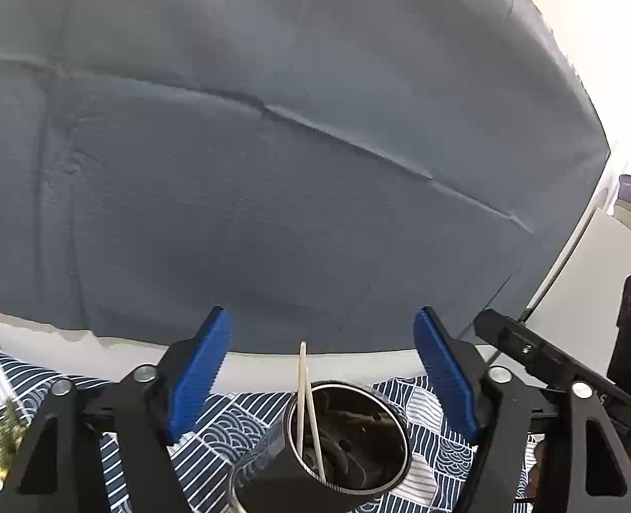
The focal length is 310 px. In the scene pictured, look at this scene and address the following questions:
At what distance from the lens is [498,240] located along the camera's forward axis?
46.3cm

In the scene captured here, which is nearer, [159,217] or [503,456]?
[503,456]

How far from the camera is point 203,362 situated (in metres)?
0.10

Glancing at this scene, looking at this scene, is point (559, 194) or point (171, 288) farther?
point (559, 194)

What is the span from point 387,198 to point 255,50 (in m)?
0.21

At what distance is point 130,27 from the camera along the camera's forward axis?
161 millimetres

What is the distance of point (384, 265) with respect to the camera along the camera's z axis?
39.5 centimetres

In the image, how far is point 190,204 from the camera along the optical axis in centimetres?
26.6

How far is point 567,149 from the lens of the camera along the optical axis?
0.41 m

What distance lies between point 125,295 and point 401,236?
33.3 centimetres

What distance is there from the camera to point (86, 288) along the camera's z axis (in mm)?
275

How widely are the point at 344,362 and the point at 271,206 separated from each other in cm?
31.1

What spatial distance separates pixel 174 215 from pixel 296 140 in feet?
0.43

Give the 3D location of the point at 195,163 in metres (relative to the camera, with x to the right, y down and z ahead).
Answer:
(-0.104, -0.078, 0.246)

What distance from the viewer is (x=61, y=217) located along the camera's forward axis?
22.4 centimetres

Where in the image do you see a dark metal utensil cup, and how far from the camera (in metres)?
[317, 480], 0.157 metres

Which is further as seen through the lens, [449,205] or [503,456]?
[449,205]

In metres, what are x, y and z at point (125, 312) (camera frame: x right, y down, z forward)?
(-0.219, 0.069, 0.309)

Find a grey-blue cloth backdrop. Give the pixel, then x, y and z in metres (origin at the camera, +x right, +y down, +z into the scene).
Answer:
[272,129], at (-0.038, -0.109, 0.251)
